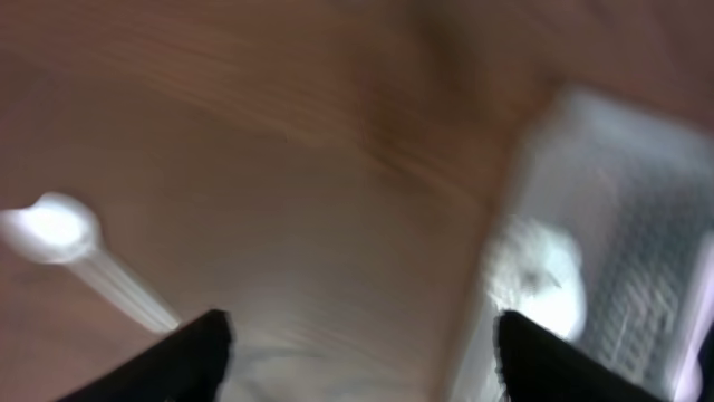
Query: Robot, how far forward along the approach axis is the white spoon at [50, 230] from your fingertips?
(A) 10.4 cm
(B) 21.6 cm
Result: B
Query: What direction, left or right, puts the gripper in line with the white spoon at [50, 230]?
(A) left
(B) right
Result: A
